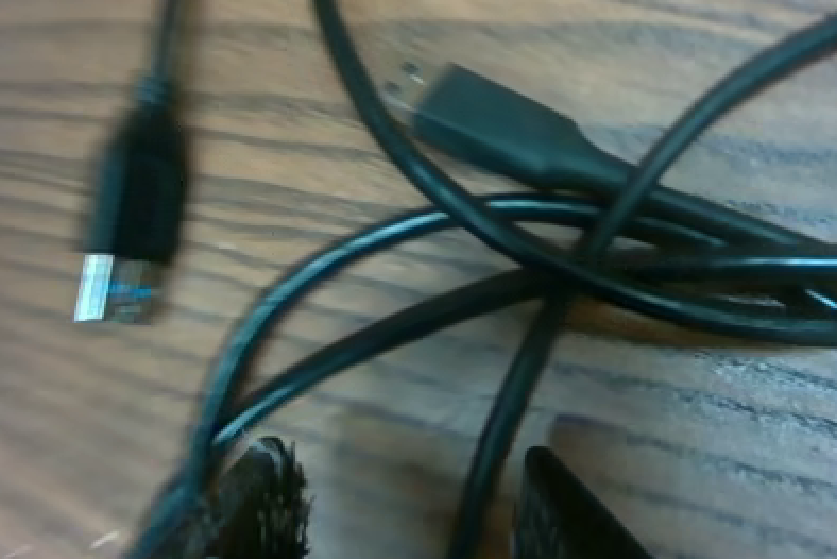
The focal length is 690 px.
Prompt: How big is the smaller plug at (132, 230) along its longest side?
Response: About 2.0 inches

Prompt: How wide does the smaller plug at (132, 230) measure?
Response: About 0.7 inches

